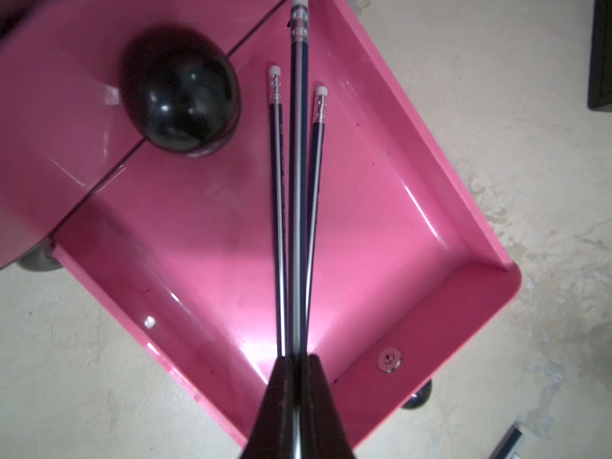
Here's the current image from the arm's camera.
By my estimate, the spot at (116, 235) is 5.5 in from the camera.
The camera is separated from the pink drawer @ (381, 238) by 6.7 in.
The direct distance between the pink drawer @ (381, 238) and the spot at (469, 26) works out to 5.7 in.
The distance of the spot at (377, 337) from the spot at (378, 420) is about 2.0 in.
By my estimate, the spot at (311, 134) is 6.1 in from the camera.
